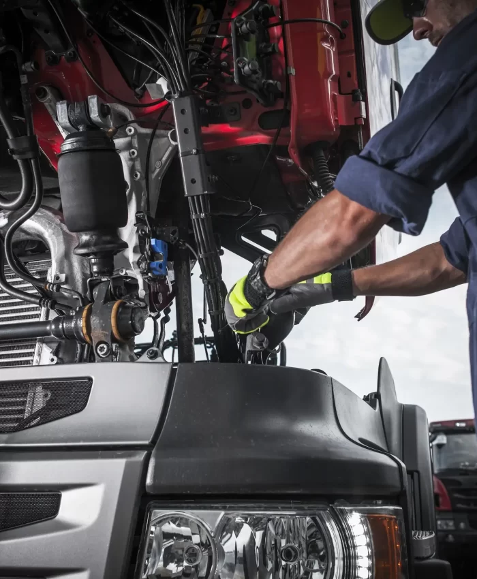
depth margin the black wire @ [149, 154] over the headlight lens @ [272, 542]: 79 cm
range the suspension component @ [93, 196] to the black wire @ [149, 154]: 26 cm
proximity winner the point at [123, 475] vs the suspension component @ [93, 196]: the point at [123, 475]
farther object (the metal pipe @ [183, 306] | the point at [473, 71]): the metal pipe @ [183, 306]
measured depth of the point at [29, 488]: 167 cm
the point at [117, 39] depth from viewpoint: 246 cm
